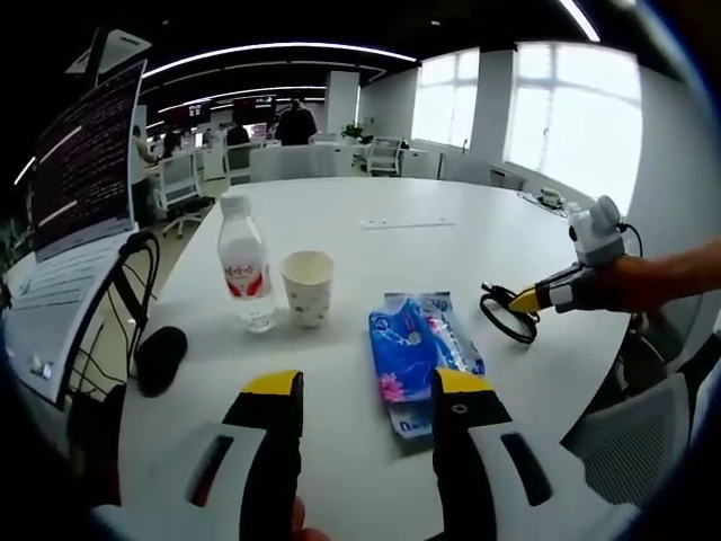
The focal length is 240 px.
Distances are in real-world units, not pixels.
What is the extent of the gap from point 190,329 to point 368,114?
6883 millimetres

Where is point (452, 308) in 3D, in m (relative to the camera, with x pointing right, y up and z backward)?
(0.125, -0.059, -0.332)

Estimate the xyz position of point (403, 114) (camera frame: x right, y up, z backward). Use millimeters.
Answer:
(767, 3234, -4222)

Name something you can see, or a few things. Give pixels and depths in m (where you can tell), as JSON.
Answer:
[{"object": "tissue pack", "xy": [419, 355], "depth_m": 0.239}, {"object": "clear red-labelled water bottle", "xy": [245, 274]}, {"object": "pale paper cup", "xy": [306, 286], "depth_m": 0.248}, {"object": "black mouse", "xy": [158, 358]}]

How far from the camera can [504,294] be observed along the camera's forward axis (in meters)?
0.350

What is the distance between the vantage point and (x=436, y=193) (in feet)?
3.141

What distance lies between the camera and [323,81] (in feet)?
15.898

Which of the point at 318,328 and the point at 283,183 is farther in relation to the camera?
the point at 283,183

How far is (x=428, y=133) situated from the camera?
373.8 centimetres

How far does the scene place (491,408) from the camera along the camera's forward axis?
2.74 inches

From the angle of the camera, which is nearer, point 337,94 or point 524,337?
point 524,337

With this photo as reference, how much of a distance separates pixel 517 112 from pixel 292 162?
2794 millimetres

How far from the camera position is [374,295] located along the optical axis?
0.361 meters

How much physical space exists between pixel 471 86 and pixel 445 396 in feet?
13.081

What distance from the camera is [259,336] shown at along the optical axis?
0.272 m

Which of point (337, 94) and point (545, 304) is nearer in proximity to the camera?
point (545, 304)

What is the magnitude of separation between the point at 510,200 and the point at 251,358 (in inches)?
54.05

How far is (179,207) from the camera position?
2.179m
